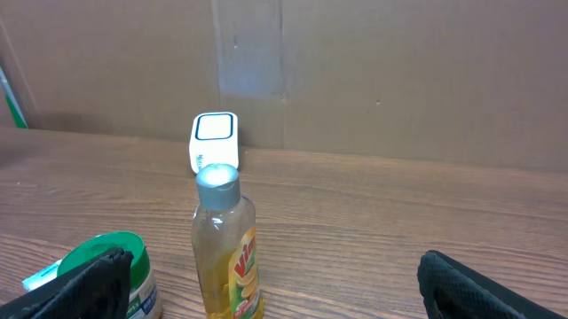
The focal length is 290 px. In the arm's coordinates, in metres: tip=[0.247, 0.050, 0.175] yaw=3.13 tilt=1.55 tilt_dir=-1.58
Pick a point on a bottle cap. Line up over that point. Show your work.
Bottle cap: pixel (217, 182)
Going straight down, the gripper lands: below the picture
Error right in the picture ≈ -0.046 m
Error up in the picture ≈ 0.104 m
Picture right, in the arm's axes = (cos(yaw), sin(yaw)) = (cos(3.13), sin(3.13)) = (-1.000, 0.012)
Picture up, in the arm's axes = (-sin(yaw), cos(yaw)) = (-0.012, -1.000)
Move = error right * picture right + error up * picture up = -0.046 * (-1.000, 0.012) + 0.104 * (-0.012, -1.000) = (0.045, -0.105) m
Goal = tip + move = (0.247, 0.050) + (0.045, -0.105) = (0.292, -0.055) m
Length of the move = sqrt(0.045^2 + (-0.105)^2) = 0.114 m
Lined up before moving (within 0.02 m)? 0.114 >= 0.02, so no
